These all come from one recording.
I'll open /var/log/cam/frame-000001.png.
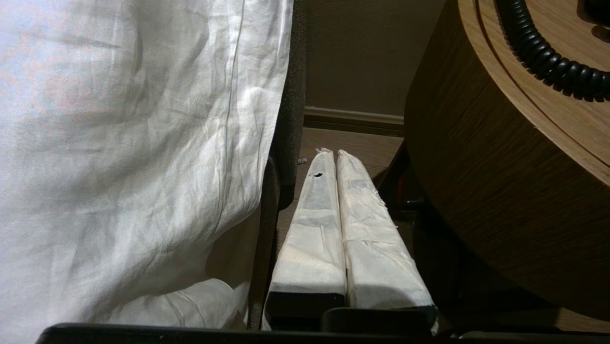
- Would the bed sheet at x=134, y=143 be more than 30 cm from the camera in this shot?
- No
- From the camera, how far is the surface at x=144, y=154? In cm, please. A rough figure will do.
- ~15 cm
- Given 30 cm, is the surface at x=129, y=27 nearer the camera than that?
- Yes
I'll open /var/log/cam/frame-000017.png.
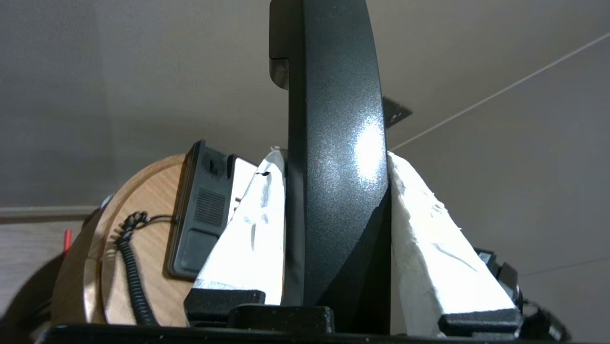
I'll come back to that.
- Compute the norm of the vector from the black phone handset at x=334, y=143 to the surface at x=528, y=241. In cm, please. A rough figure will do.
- ~98 cm
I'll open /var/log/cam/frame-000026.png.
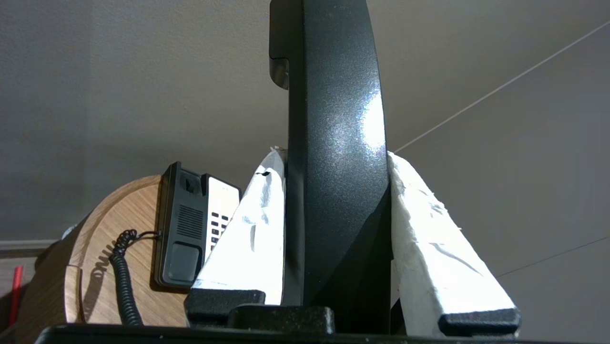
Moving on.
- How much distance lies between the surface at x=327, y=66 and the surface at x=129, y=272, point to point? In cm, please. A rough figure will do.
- ~44 cm
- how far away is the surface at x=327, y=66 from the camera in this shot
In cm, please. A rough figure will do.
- ~11 cm
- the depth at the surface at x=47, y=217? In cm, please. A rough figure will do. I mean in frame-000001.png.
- ~12 cm
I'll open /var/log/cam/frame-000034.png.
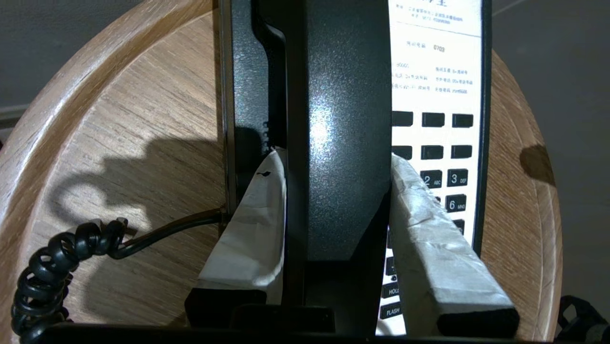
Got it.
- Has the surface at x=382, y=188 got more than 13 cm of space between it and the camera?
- No
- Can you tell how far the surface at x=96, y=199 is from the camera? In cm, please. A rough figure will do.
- ~15 cm
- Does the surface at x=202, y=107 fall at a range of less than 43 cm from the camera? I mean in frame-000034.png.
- Yes
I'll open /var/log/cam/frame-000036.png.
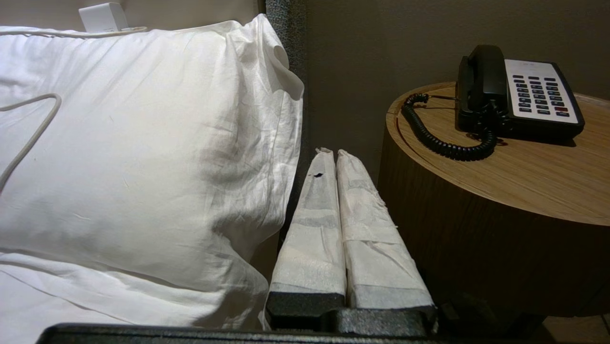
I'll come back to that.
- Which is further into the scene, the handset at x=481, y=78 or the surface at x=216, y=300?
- The handset at x=481, y=78
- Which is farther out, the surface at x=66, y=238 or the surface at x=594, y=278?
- The surface at x=594, y=278
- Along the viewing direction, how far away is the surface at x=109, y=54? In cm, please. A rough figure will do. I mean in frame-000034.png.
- ~15 cm
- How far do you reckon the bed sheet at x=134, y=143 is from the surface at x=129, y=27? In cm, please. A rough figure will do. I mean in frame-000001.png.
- ~5 cm
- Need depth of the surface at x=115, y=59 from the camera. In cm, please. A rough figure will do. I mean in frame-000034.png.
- ~16 cm
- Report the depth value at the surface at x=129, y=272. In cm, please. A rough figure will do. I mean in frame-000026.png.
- ~43 cm
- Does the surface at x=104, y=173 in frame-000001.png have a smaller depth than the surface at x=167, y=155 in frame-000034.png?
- Yes
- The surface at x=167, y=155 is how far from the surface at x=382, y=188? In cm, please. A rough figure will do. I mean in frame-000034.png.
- ~12 cm
